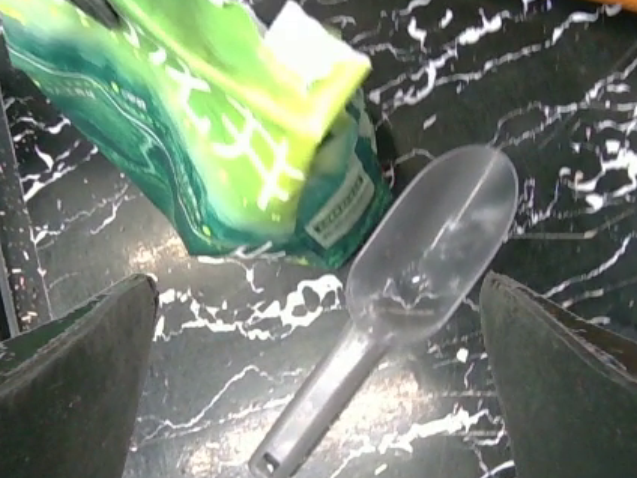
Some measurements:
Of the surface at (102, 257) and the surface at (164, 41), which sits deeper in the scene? the surface at (102, 257)
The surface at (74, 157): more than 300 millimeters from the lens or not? yes
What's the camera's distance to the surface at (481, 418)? 340 millimeters
